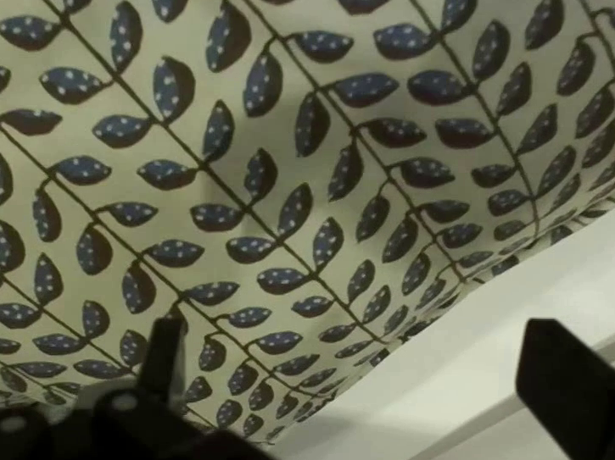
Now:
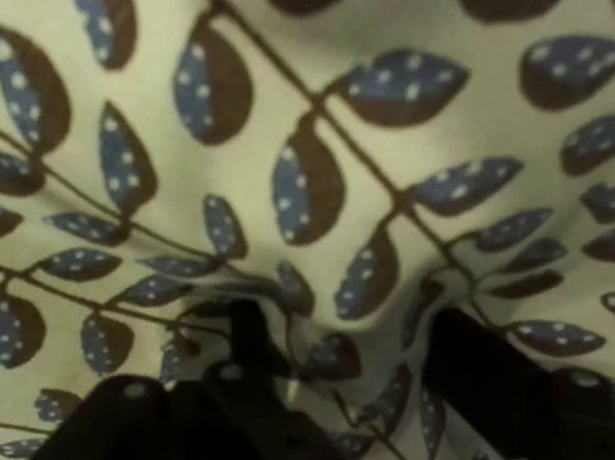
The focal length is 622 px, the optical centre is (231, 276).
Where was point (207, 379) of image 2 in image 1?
on the gripper
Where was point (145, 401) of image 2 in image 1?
on the gripper
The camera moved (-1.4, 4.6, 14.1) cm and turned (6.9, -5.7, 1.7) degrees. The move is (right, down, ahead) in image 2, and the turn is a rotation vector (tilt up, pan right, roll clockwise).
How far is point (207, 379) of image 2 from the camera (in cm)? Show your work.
In image 1: it moves with the camera, so can't triangulate
Estimated depth ≈ 12.3 cm
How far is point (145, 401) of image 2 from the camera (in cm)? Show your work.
In image 1: it moves with the camera, so can't triangulate
Estimated depth ≈ 11.3 cm
